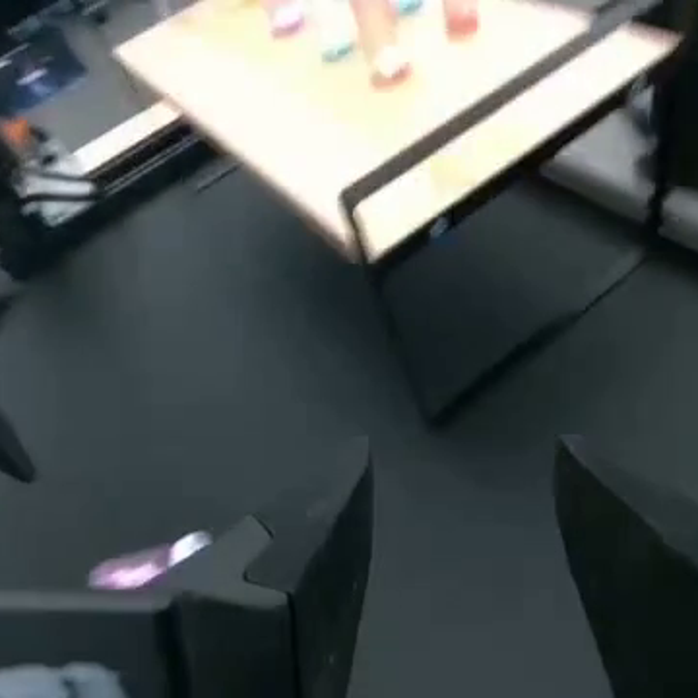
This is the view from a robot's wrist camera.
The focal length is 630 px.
For the fingertips to be even with the pink white-capped bottle seen at (388, 76), the arm must advance 30.0 centimeters.
In this camera frame, the fingers aim at the pink white-capped bottle seen at (388, 76) once they move up.
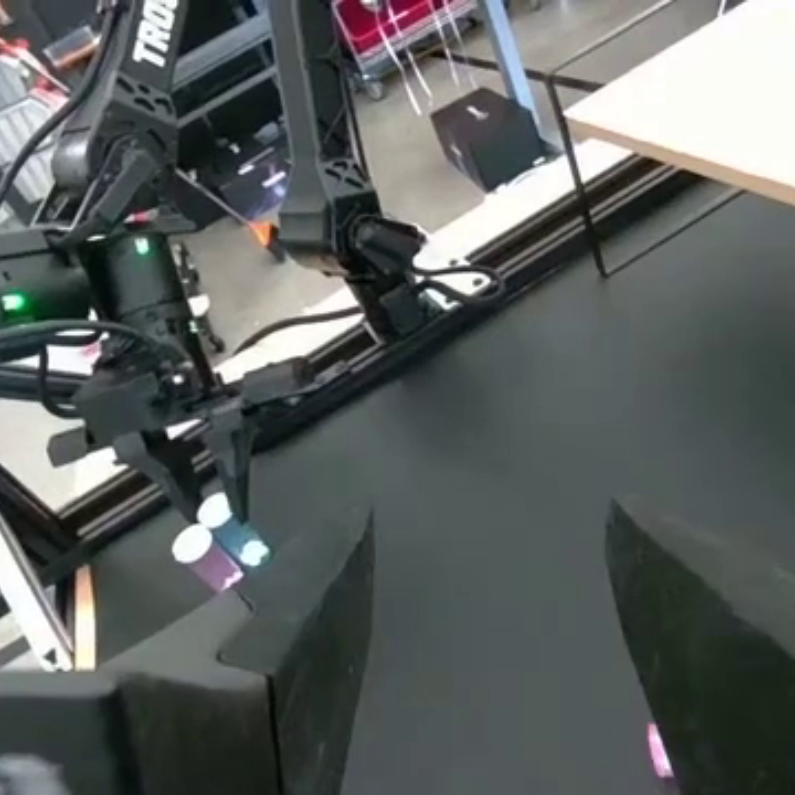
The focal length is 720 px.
For the fingertips to be even with the bottle seen at (237, 537), the arm must advance 33.8 centimeters.
In this camera frame, the fingers aim at the bottle seen at (237, 537) once they move down.
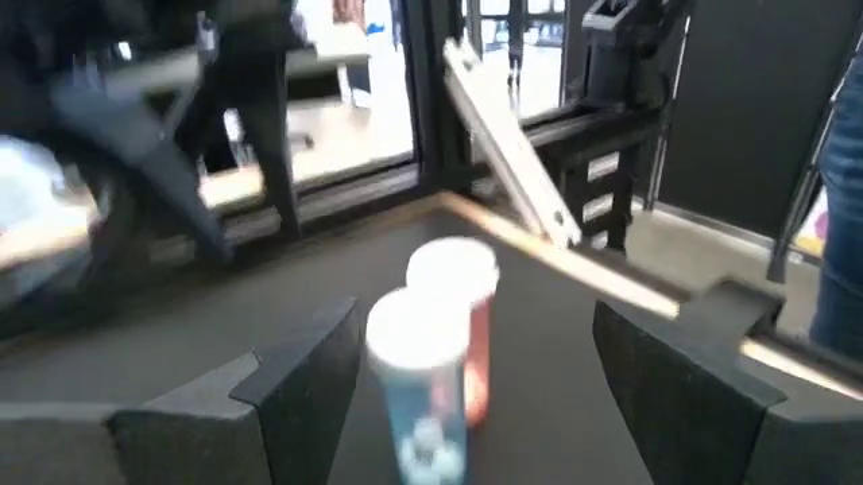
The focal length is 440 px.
For the fingertips to be even with the white cap seen at (453, 271), the arm must advance 2.7 centimeters.
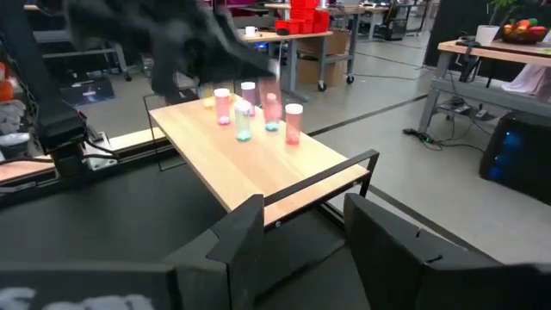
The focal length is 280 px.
For the fingertips to be even with the pink bottle seen at (294, 108), the arm must advance 33.1 centimeters.
